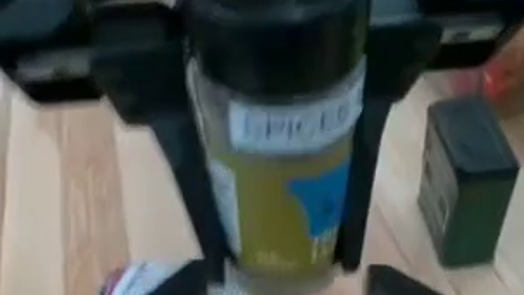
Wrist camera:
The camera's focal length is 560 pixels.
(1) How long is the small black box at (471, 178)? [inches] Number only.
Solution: 3.9
